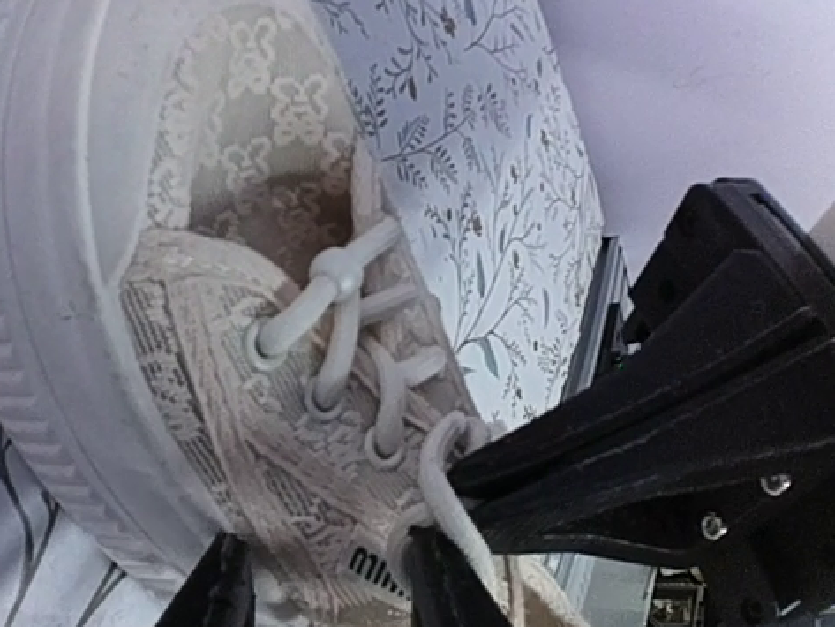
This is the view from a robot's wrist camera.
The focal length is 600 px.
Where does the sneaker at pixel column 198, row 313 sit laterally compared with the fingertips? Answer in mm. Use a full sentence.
The left/right gap between the gripper fingers and the sneaker at pixel column 198, row 313 measures 21 mm left.

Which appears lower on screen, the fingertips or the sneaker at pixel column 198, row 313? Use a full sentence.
The fingertips are lower in the photo.

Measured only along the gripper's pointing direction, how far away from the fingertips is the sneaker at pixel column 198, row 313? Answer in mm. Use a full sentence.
Projected onto the approach axis, the distance from the fingertips to the sneaker at pixel column 198, row 313 comes to 15 mm.

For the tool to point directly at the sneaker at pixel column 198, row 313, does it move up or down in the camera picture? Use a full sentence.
To line up on the sneaker at pixel column 198, row 313, the camera view shows the gripper should go up.

